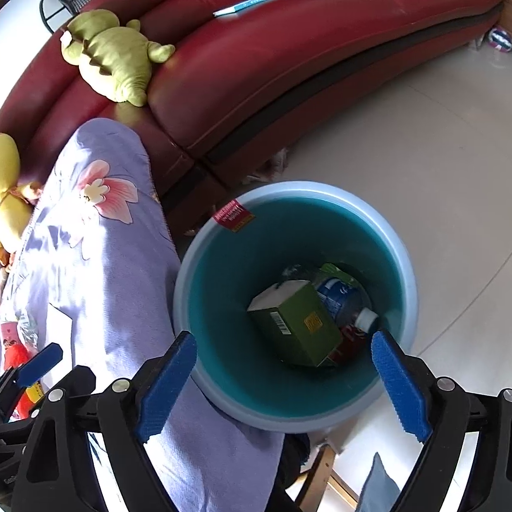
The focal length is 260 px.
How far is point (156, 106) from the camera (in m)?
0.439
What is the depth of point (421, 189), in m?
0.615
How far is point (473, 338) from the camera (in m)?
0.485
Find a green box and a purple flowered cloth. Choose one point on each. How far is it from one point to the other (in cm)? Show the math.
Green box: at (289, 312), depth ≈ 30.1 cm
Purple flowered cloth: at (112, 282), depth ≈ 20.2 cm
Difference across the image ≈ 17.4 cm
Depth difference = 30.1 - 20.2 = 9.9 cm
Distance = √(difference across the image² + depth difference²) = √(17.4² + 9.9²) = 20.0 cm
